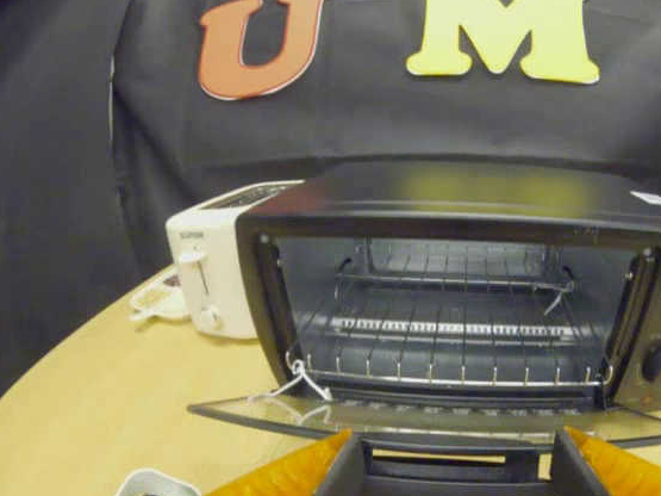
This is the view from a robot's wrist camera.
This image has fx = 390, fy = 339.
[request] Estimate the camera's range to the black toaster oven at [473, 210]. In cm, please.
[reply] Approx. 20.7 cm
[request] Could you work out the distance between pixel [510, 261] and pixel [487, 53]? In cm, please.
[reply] Approx. 45.6 cm
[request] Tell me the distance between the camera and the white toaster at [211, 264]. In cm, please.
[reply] Approx. 39.7 cm
